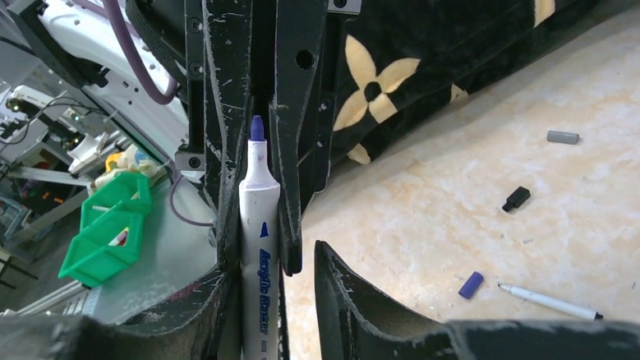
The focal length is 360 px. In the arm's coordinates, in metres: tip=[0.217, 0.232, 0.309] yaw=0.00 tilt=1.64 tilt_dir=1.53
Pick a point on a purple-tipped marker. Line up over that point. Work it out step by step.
Purple-tipped marker: at (256, 126)
Where the gripper would land: (282, 248)
Gap right in the picture ~ 0.020 m, after correcting for the viewing angle (in raw pixels, the point is left of the landing spot)
Gap up in the picture ~ 0.009 m
Picture right, in the arm's axes = (cos(yaw), sin(yaw)) = (cos(0.00), sin(0.00)) = (1.000, 0.000)
Picture up, in the arm's axes = (-sin(yaw), cos(yaw)) = (0.000, 1.000)
Move = gap right * picture right + gap up * picture up = 0.020 * (1.000, 0.000) + 0.009 * (0.000, 1.000) = (0.020, 0.009) m
New position = tip + move = (0.217, 0.232) + (0.020, 0.009) = (0.237, 0.241) m
Distance to move = sqrt(0.020**2 + 0.009**2) = 0.022 m
Lined up already (within 0.02 m)? 0.022 >= 0.02, so no
